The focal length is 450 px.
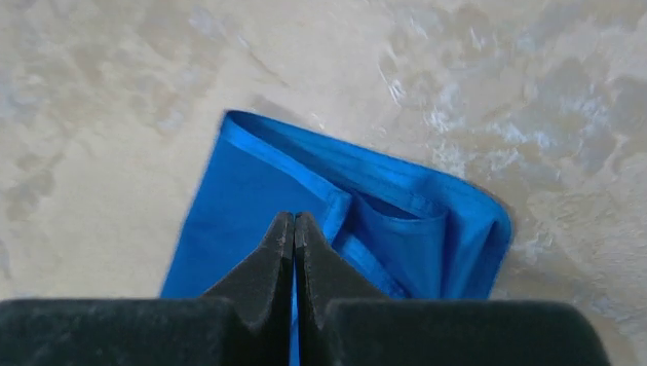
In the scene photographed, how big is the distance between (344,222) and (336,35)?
0.09 meters

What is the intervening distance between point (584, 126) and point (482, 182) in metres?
0.04

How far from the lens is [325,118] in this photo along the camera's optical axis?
21.5cm

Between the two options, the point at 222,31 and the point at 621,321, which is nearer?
the point at 621,321

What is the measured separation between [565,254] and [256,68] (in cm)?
16.4

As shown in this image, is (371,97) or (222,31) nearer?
(371,97)

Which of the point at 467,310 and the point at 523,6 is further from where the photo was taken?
the point at 523,6

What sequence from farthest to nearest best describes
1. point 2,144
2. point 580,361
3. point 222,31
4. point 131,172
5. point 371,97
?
1. point 2,144
2. point 131,172
3. point 222,31
4. point 371,97
5. point 580,361

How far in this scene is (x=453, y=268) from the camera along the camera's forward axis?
7.20 inches

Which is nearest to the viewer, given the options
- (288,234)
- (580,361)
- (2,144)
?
(580,361)

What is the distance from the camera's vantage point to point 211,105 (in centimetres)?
24.1

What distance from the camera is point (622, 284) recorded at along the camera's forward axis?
0.17m

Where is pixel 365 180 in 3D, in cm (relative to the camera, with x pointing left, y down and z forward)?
(-1.8, -0.1, 20.1)

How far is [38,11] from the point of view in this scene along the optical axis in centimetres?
30.6

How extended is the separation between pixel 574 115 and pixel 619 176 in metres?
0.03

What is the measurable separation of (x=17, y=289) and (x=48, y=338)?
34.0 cm

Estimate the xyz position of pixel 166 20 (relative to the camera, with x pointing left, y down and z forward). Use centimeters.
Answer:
(9.3, -9.6, 25.7)

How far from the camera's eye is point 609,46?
0.17 m

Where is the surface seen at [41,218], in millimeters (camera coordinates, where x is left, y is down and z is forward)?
(194, 24, 295)

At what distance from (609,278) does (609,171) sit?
39mm

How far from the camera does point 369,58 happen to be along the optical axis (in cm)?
20.7

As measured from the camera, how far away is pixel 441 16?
195mm

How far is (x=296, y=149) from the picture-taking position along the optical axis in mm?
215
